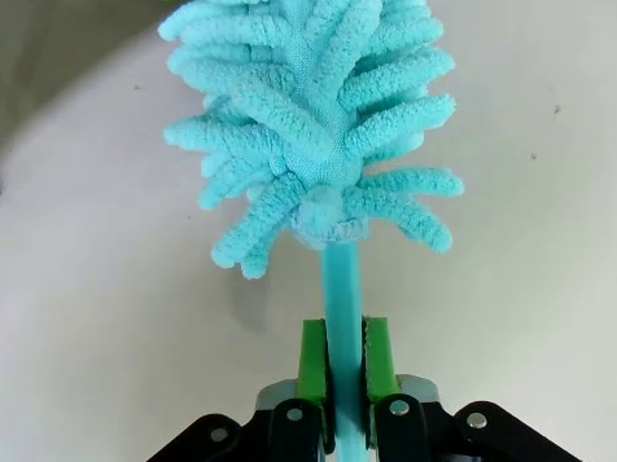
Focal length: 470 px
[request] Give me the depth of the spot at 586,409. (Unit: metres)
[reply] 0.254 metres
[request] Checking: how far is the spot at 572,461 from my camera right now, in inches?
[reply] 3.2 inches
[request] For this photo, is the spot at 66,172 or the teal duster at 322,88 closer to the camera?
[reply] the teal duster at 322,88
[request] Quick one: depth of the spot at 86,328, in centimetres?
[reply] 23.1 centimetres
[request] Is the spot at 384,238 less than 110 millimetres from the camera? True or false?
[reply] false
